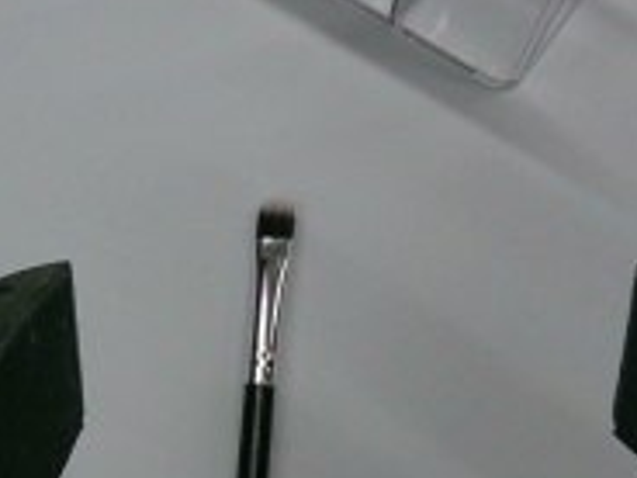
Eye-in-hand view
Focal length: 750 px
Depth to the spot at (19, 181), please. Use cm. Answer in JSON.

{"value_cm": 20}

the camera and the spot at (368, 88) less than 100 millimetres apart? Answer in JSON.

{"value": false}

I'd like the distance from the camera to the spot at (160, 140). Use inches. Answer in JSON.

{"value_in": 8}

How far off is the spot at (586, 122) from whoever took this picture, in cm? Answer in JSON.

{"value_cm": 23}

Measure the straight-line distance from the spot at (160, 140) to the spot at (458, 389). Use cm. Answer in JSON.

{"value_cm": 11}

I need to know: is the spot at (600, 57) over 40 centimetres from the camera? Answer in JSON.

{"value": false}

